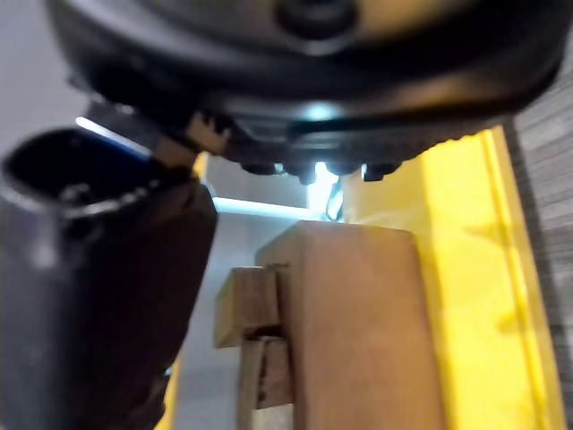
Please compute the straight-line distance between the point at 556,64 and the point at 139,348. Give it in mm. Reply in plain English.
About 110 mm, straight-line.
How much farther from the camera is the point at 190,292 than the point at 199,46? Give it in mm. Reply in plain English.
About 29 mm.
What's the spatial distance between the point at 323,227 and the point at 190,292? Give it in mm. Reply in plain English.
The distance is about 420 mm.
